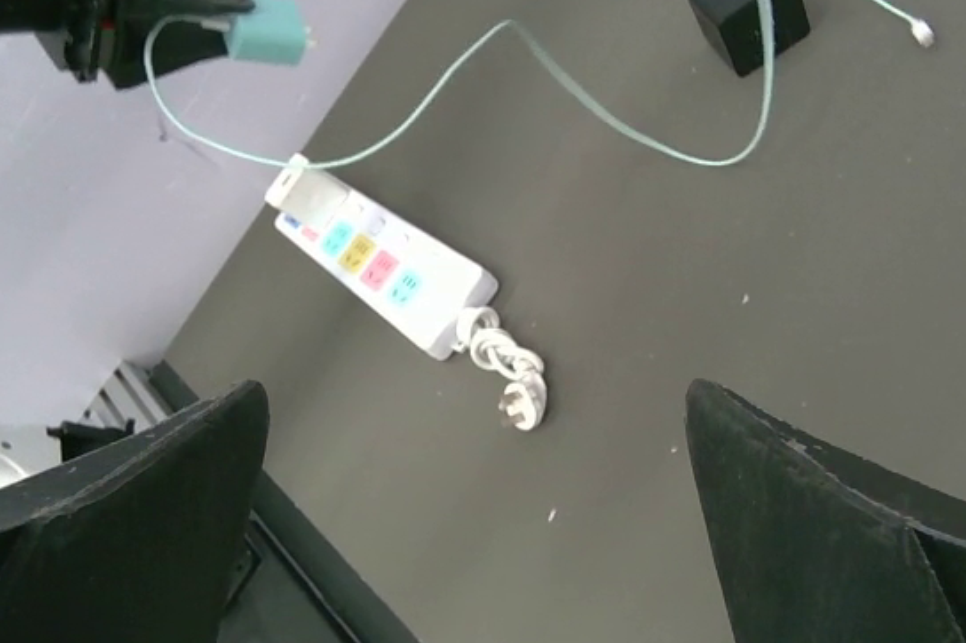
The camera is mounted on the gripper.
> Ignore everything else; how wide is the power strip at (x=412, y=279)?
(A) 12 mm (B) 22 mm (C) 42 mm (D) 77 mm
(D)
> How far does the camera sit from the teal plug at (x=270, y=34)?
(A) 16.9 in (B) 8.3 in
(A)
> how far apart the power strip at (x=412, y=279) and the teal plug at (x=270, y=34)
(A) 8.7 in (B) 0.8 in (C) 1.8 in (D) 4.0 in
(A)
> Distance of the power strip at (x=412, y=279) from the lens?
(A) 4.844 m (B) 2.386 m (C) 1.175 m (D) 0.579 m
(D)
